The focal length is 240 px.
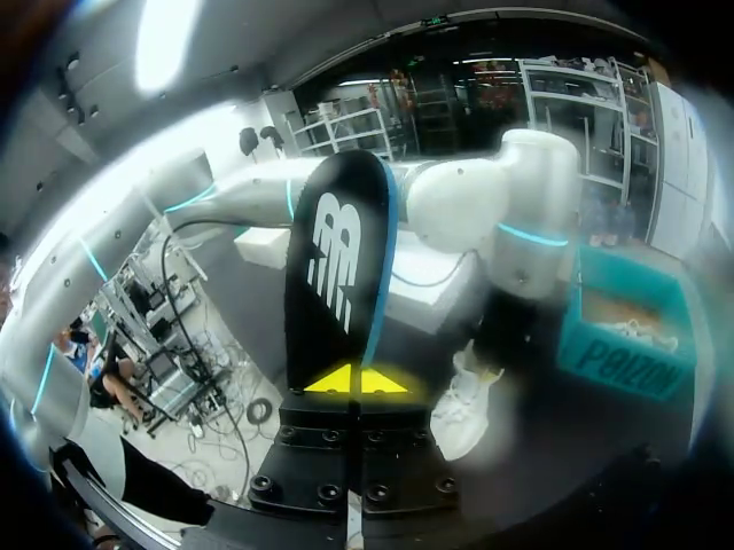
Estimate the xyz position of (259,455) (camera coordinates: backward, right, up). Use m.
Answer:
(-1.048, -0.586, -1.053)

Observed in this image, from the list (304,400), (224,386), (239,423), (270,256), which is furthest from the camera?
(224,386)

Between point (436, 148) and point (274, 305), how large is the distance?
16.996 feet

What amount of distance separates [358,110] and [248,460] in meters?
4.943

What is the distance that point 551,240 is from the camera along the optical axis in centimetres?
19.1

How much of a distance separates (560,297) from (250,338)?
983 millimetres

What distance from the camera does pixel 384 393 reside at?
8.9 cm

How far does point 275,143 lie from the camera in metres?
4.069

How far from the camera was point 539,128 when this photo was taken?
5.730 feet

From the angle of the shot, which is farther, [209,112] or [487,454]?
[209,112]

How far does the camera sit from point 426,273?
0.617 m

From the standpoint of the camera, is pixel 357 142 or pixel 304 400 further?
pixel 357 142

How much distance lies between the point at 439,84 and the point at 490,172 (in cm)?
530.4

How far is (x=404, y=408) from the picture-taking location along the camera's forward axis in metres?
0.077

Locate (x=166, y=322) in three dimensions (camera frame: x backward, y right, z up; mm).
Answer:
(-1723, -1815, -435)

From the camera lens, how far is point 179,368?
133.5cm

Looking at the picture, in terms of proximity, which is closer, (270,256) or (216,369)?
(270,256)

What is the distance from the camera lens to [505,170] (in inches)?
7.74

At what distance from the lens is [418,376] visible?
19.52 inches

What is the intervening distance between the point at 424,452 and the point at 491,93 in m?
3.537

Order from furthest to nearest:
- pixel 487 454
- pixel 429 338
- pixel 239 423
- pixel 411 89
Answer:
pixel 411 89
pixel 239 423
pixel 429 338
pixel 487 454

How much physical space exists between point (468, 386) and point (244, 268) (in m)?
1.201

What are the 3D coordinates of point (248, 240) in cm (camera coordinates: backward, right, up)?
(-113.3, -56.5, 18.5)
